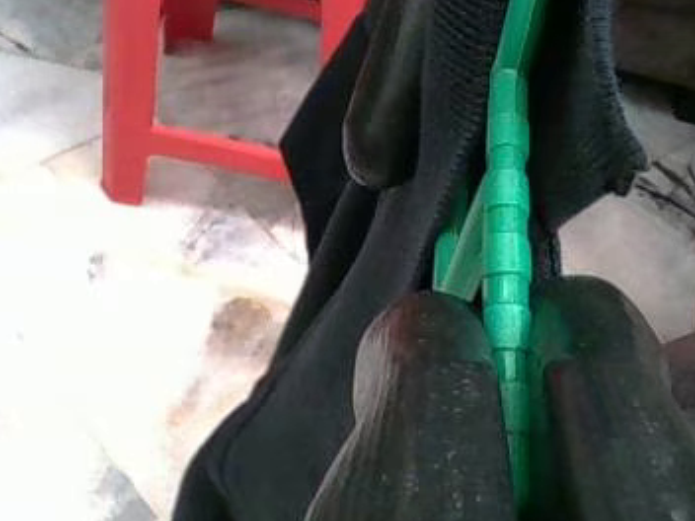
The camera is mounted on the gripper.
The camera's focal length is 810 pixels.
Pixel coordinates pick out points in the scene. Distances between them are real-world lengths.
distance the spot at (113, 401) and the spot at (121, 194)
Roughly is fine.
29 centimeters
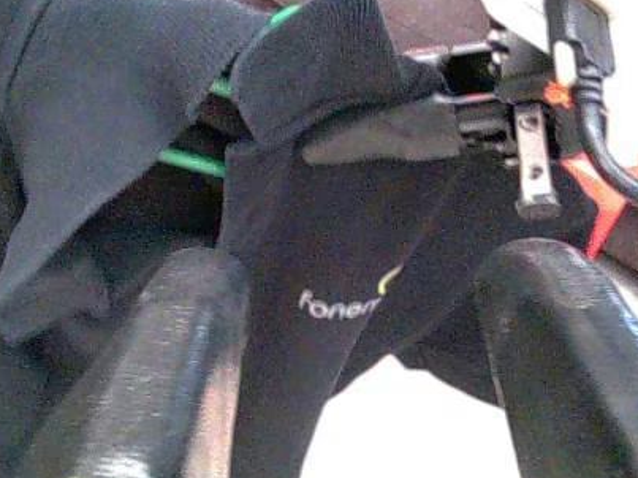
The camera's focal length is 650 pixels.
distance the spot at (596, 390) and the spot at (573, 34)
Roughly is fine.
14 centimeters
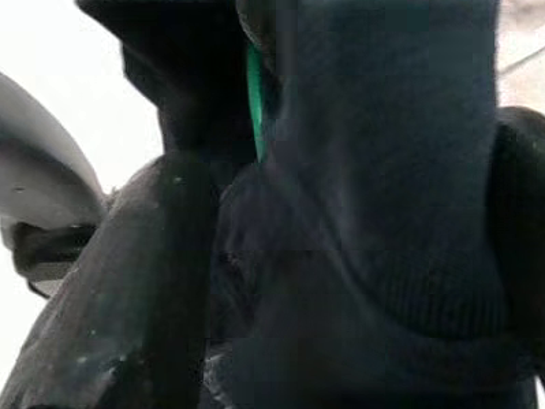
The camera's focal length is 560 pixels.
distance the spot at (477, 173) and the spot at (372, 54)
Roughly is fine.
2 centimeters
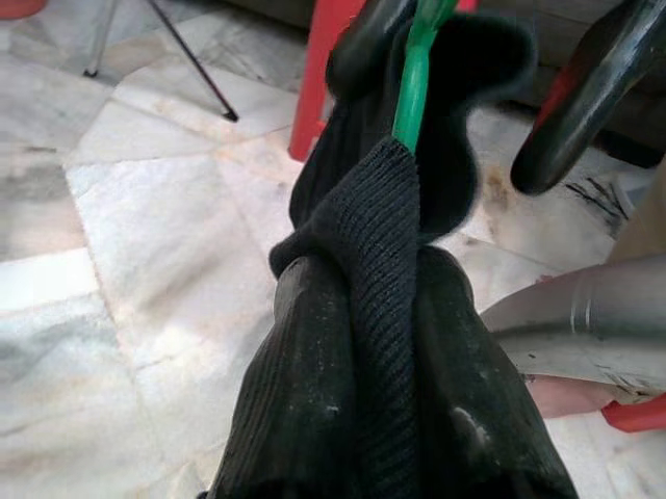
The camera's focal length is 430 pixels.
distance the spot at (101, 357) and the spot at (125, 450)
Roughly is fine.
18 centimeters
